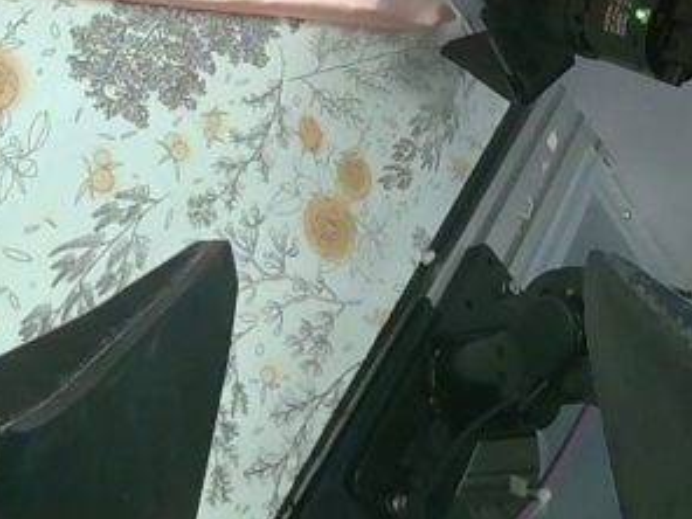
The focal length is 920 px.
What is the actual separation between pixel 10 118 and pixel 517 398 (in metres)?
0.288

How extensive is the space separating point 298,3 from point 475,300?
0.722 ft

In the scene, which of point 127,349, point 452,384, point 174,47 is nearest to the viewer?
point 127,349

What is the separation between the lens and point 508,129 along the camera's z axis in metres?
0.676

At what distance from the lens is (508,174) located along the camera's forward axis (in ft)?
2.177

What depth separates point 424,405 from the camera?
0.546 metres

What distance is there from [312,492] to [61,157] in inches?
8.20

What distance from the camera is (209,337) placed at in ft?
0.452

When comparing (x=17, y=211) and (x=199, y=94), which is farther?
(x=199, y=94)

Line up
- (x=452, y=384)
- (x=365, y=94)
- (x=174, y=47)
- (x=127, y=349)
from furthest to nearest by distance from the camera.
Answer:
1. (x=365, y=94)
2. (x=452, y=384)
3. (x=174, y=47)
4. (x=127, y=349)

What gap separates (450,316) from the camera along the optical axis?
0.576m

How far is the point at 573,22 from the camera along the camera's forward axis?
0.492 meters

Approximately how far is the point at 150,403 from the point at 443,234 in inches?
19.69

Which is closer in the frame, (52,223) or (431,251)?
(52,223)

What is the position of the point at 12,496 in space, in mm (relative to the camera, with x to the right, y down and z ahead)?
(-25, 18, 75)

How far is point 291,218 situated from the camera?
20.24 inches

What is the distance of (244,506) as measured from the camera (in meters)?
0.459

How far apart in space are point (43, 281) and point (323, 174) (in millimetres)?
183

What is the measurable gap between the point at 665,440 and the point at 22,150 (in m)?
0.366

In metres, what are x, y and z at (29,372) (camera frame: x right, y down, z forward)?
(-0.031, 0.011, 0.095)

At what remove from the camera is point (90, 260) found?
1.404 ft

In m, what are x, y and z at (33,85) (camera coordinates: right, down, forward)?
(-0.143, -0.080, 0.425)

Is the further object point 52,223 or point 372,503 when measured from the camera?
point 372,503
